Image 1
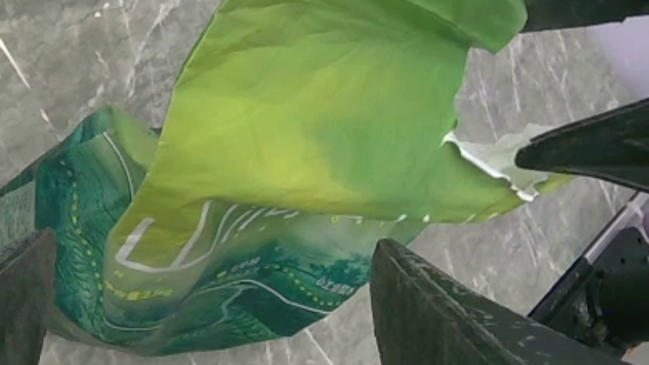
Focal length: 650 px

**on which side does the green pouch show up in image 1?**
left

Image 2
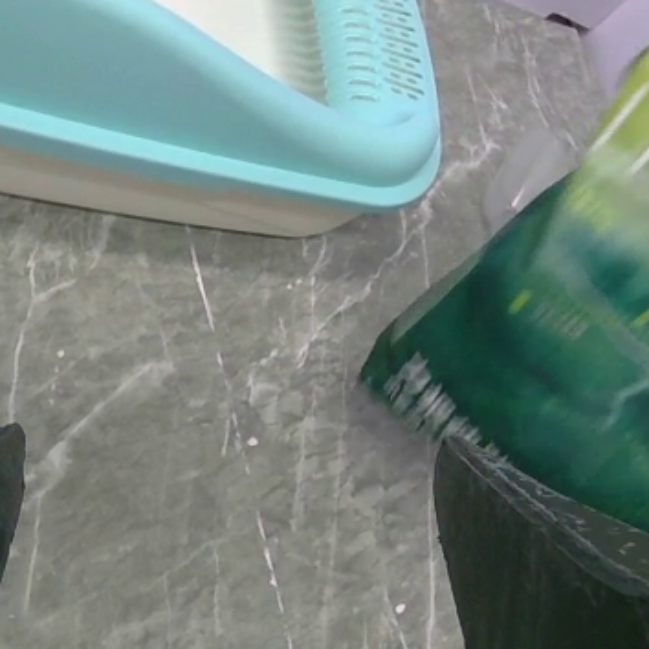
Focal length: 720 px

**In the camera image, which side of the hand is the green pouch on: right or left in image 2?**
right

